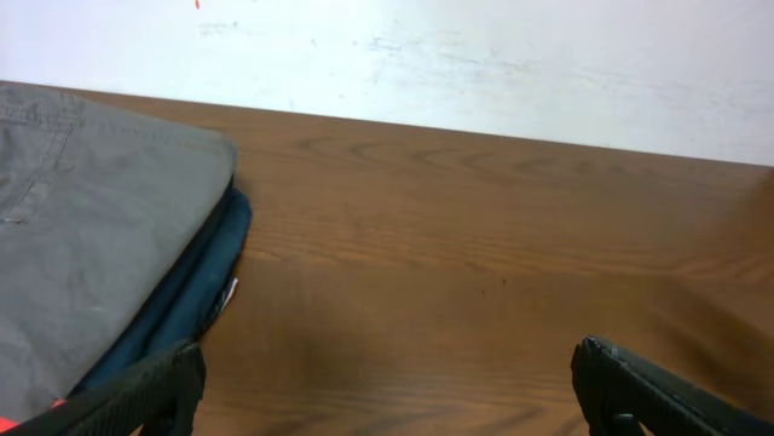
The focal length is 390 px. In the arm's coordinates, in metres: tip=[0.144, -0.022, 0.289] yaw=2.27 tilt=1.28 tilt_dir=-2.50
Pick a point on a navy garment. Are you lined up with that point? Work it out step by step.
Navy garment: at (182, 303)
Where the gripper would land, going straight down: below the image
Error right in the image ≈ -0.146 m
Error up in the image ≈ 0.158 m
Image right, in the arm's axes = (cos(yaw), sin(yaw)) = (cos(2.27), sin(2.27)) = (-0.644, 0.765)
Image up, in the arm's axes = (-sin(yaw), cos(yaw)) = (-0.765, -0.644)
Move = error right × image right + error up × image up = -0.146 × (-0.644, 0.765) + 0.158 × (-0.765, -0.644) = (-0.027, -0.213) m
Goal = tip + move = (0.144, -0.022) + (-0.027, -0.213) = (0.117, -0.235) m
Distance to move = √((-0.027)² + (-0.213)²) = 0.215 m
Lined up (within 0.02 m)? 0.215 ≥ 0.02, so no
